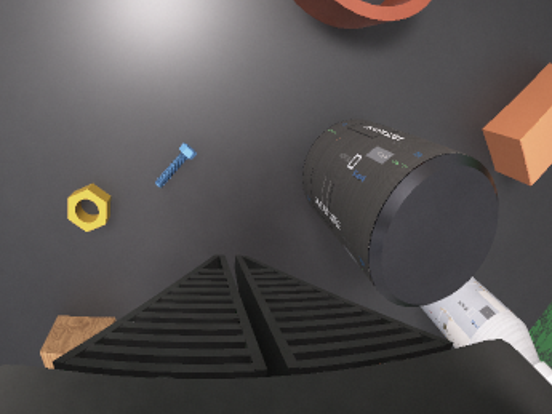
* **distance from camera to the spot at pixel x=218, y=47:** 206 millimetres
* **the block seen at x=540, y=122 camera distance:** 225 millimetres
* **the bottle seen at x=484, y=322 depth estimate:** 217 millimetres
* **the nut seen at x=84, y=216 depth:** 217 millimetres
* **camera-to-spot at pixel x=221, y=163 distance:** 232 millimetres
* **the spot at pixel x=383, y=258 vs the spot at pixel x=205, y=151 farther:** the spot at pixel x=205, y=151
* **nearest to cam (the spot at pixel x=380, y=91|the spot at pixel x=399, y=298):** the spot at pixel x=399, y=298
